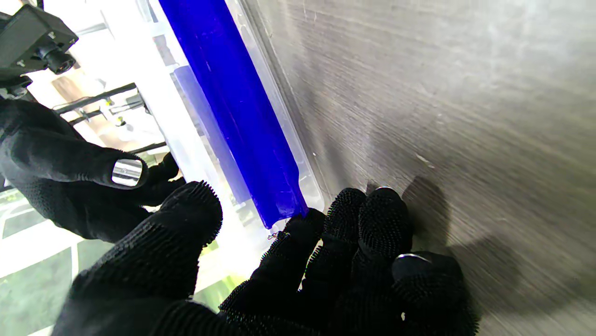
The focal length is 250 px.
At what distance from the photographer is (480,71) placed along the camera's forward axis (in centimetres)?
5.5

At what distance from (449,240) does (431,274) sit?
19 millimetres

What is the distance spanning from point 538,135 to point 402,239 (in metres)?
0.045

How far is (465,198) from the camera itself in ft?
0.241

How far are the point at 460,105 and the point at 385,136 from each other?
3.0cm

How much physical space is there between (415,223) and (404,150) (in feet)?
0.101

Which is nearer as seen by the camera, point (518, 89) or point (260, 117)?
point (518, 89)

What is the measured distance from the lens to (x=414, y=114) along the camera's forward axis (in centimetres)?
7.6

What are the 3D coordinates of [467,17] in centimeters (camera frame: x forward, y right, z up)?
(5.3, 3.7, 3.4)

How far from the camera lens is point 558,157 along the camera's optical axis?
0.050m

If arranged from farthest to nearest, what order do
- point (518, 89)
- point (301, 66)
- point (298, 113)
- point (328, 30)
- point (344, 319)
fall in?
1. point (298, 113)
2. point (301, 66)
3. point (328, 30)
4. point (344, 319)
5. point (518, 89)

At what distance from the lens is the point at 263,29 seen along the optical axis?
0.141 metres

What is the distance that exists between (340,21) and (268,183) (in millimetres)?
80

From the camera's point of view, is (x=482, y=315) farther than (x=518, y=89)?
Yes

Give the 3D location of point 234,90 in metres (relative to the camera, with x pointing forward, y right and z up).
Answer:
(0.133, -0.030, 0.046)

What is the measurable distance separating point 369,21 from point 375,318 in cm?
8.7

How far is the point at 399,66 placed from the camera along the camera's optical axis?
0.074 metres

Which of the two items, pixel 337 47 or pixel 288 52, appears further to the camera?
pixel 288 52

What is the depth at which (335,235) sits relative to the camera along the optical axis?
0.103 m

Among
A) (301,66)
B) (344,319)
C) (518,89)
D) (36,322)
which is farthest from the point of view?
(36,322)

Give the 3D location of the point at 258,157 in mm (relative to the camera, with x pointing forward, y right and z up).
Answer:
(134, -17, 11)

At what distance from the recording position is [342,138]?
11.8 cm

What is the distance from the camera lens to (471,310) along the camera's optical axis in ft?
0.298
